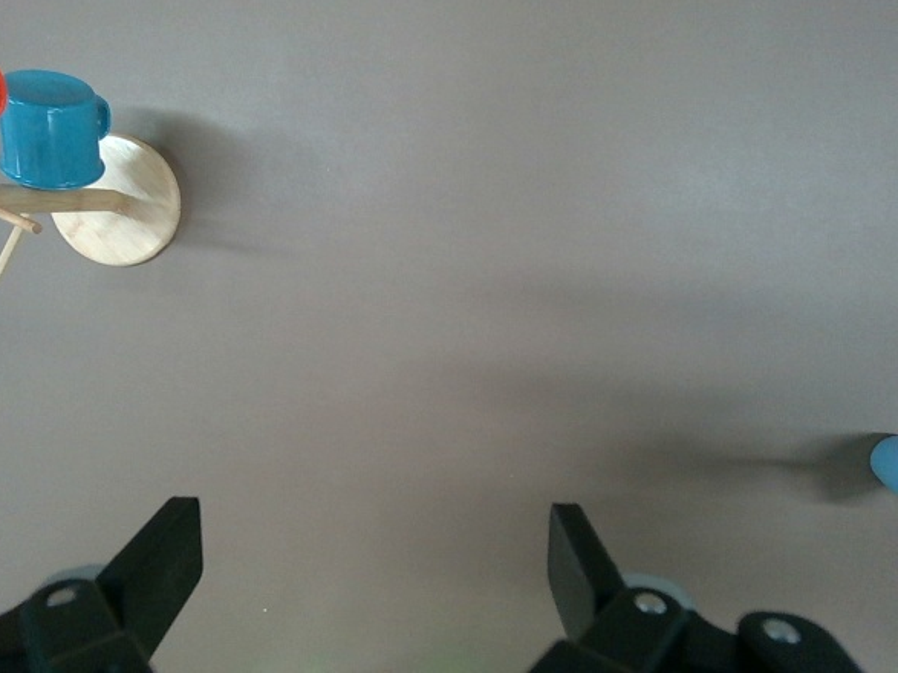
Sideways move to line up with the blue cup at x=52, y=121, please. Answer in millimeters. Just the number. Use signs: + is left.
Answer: +258
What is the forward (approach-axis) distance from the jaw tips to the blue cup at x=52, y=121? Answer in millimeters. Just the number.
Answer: 288
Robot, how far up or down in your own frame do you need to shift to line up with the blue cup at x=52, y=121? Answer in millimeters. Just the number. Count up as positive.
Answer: +179
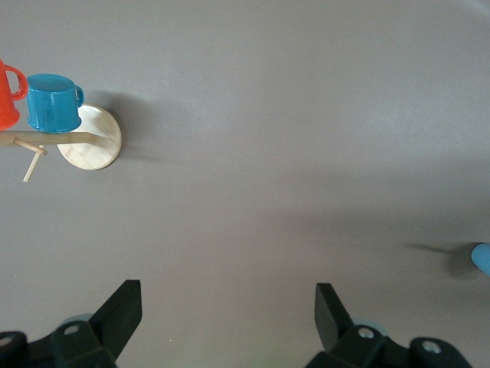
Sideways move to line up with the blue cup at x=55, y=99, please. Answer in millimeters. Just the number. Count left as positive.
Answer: +278
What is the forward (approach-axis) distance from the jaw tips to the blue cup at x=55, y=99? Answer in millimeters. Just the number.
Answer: 292
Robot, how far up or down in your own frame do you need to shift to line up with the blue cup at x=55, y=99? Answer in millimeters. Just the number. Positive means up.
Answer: +169
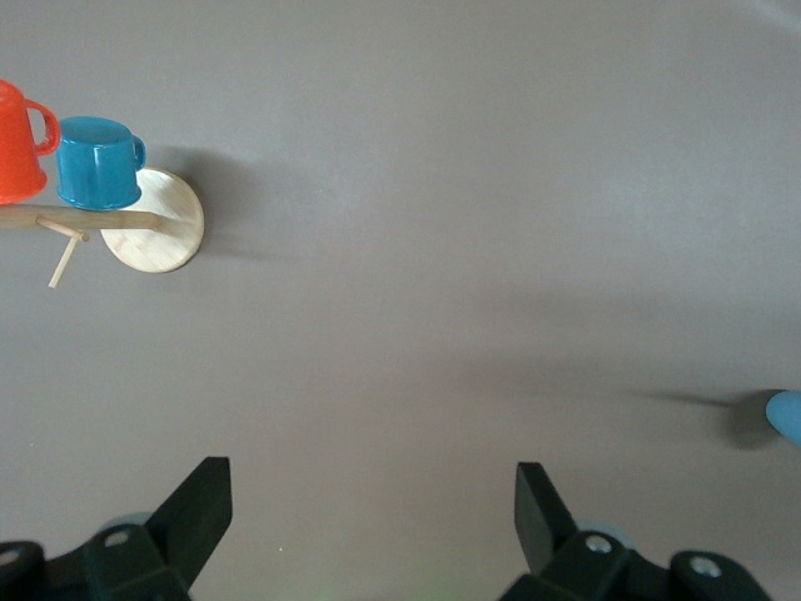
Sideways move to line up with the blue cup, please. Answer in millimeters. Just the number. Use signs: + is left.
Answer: +278
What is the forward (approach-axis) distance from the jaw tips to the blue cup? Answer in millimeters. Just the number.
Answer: 304
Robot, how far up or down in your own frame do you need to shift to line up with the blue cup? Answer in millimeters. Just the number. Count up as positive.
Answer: +177
